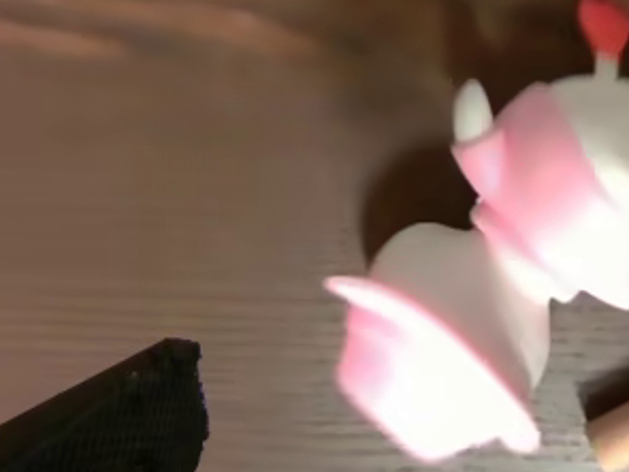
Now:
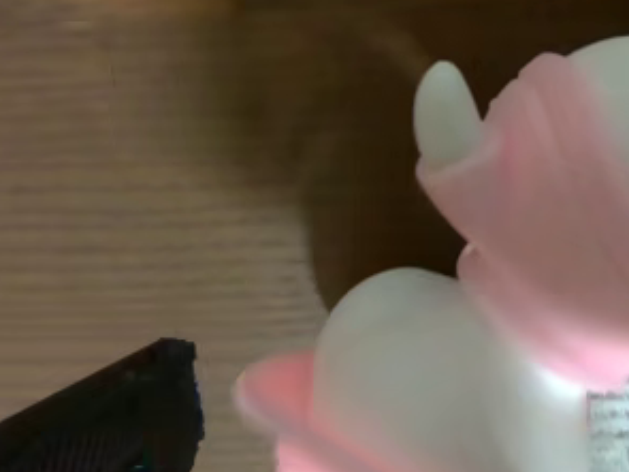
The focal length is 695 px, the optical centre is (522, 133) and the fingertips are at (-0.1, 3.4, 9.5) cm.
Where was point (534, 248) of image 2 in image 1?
[517, 193]
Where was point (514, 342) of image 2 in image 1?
[501, 260]
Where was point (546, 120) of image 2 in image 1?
[533, 122]
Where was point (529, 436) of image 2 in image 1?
[517, 320]
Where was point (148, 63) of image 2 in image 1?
[269, 82]
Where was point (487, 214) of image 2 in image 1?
[494, 176]
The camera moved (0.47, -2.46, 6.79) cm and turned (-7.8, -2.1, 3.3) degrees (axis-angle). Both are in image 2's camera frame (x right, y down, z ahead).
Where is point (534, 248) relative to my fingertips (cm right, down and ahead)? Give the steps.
Same point in image 1: (517, 193)
Lens distortion: small
Corrected for the turn = (517, 193) rotated by (7.8, 2.1, -3.3) degrees = (543, 98)
Disparity in y = 98 - 248 = -150 px
Pixels from centre = 98 - 133 = -35 px
Depth = (focal length * move down - pixels from centre * move ahead) / disparity = (695 * (-2.46) - (-35) * 6.79) / (-150) = (-1709.7 - (-237.65)) / (-150) = -1472.05 / (-150) = 9.8 cm
Right of the camera = (x - centre x) * depth / focal length = (534 - 522) * 9.8 / 695 = 0.2 cm
Down from the camera = (y - centre y) * depth / focal length = (248 - 133) * 9.8 / 695 = 1.6 cm
Offset = (right, down, depth) - fingertips = (0.2, 1.6, 9.8) - (-0.1, 3.4, 9.5) = (0.3, -1.8, 0.3) cm
If I closed now, would that point be between the fingertips? maybe
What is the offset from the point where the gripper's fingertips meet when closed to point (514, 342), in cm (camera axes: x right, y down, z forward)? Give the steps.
Same point in image 1: (501, 260)
Lens distortion: small
Corrected for the turn = (501, 260) rotated by (7.8, 2.1, -3.3) degrees = (531, 164)
Disparity in y = 164 - 342 = -178 px
Pixels from centre = 164 - 133 = 31 px
Depth = (focal length * move down - pixels from centre * move ahead) / disparity = (695 * (-2.46) - 31 * 6.79) / (-178) = (-1709.7 - 210.49) / (-178) = -1920.19 / (-178) = 10.8 cm
Right of the camera = (x - centre x) * depth / focal length = (514 - 522) * 10.8 / 695 = -0.1 cm
Down from the camera = (y - centre y) * depth / focal length = (342 - 133) * 10.8 / 695 = 3.2 cm
Offset = (right, down, depth) - fingertips = (-0.1, 3.2, 10.8) - (-0.1, 3.4, 9.5) = (0.0, -0.2, 1.3) cm
If I closed now, would that point be between the fingertips? maybe
